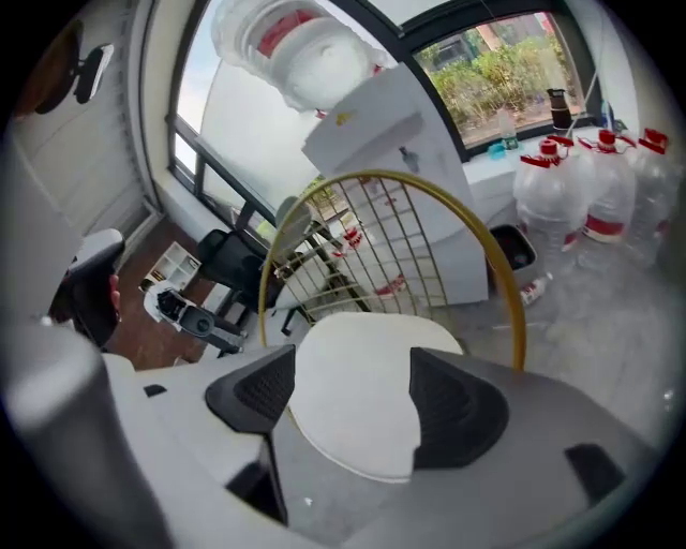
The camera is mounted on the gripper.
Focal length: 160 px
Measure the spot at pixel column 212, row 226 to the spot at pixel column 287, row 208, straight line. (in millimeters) 1838
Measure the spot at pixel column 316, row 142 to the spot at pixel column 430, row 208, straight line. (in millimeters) 313
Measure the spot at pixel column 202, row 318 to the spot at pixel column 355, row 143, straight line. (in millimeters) 2478
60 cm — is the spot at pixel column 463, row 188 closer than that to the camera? Yes
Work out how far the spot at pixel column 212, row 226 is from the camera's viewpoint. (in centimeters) 184.8
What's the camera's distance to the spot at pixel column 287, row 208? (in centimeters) 88.6
